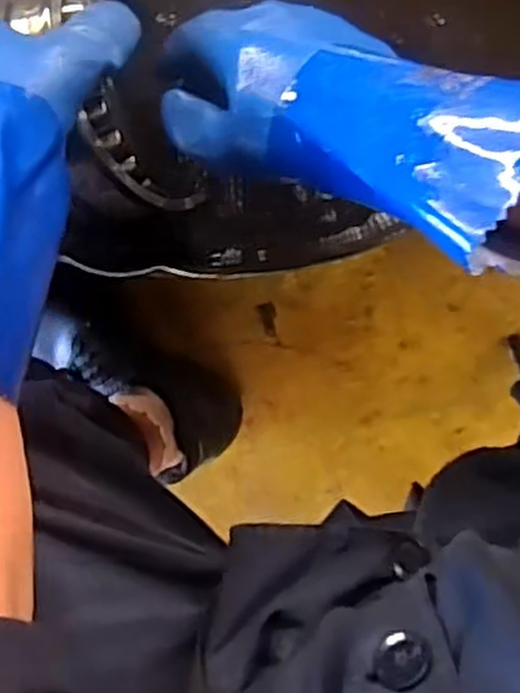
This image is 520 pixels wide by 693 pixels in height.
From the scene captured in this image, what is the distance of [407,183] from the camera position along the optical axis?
28.7 centimetres

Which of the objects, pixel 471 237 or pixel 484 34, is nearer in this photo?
pixel 471 237

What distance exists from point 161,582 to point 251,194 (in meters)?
0.21

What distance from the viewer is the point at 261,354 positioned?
81.9 centimetres

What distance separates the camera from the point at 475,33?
0.43 metres

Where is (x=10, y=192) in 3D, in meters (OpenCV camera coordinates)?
(-0.100, -0.062, 0.309)

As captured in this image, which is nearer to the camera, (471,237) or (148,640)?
(471,237)

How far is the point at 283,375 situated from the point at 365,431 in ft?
0.33

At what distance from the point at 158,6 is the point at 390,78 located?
203mm

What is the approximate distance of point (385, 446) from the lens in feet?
2.77

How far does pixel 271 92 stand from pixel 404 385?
1.761ft

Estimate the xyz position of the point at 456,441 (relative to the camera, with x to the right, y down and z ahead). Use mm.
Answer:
(199, 89, 833)

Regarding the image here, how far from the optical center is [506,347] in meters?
0.80

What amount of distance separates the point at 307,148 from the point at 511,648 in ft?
0.61

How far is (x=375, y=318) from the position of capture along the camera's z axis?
80.7cm

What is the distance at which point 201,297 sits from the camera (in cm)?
79.5

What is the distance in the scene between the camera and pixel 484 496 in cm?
42.3

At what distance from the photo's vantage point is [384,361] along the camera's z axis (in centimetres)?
81.9

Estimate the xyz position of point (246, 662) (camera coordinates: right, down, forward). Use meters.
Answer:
(-0.006, 0.143, 0.413)

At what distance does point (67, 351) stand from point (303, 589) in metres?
0.42
